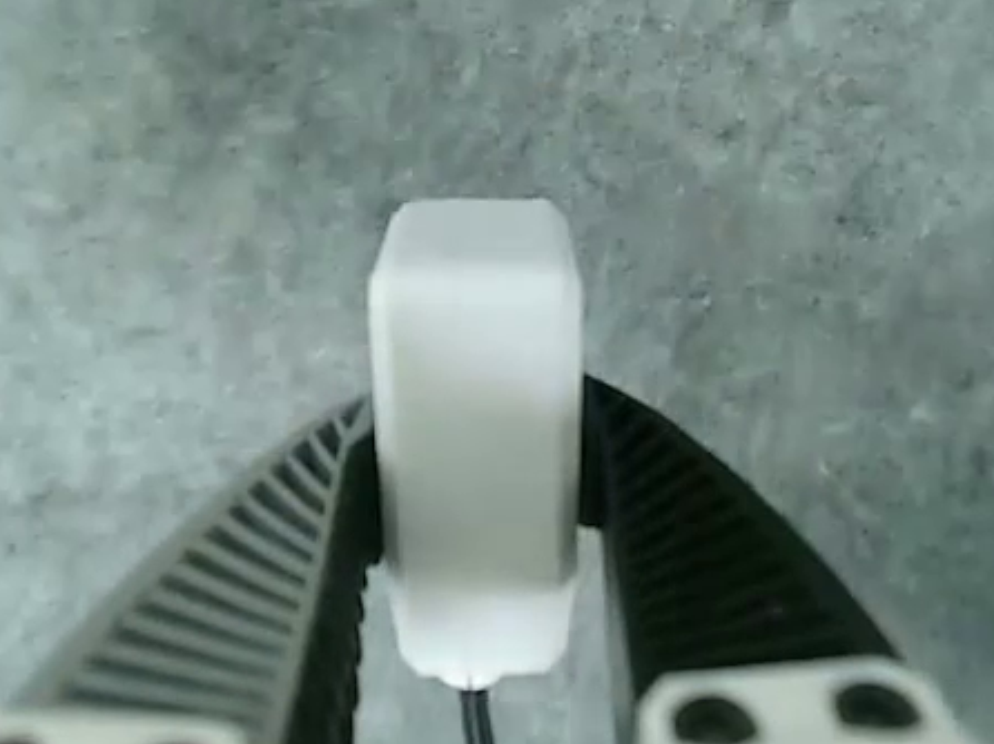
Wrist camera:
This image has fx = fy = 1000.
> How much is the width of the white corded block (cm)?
It measures about 2.3 cm.
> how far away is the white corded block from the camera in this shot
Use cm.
I'd estimate 10.9 cm.
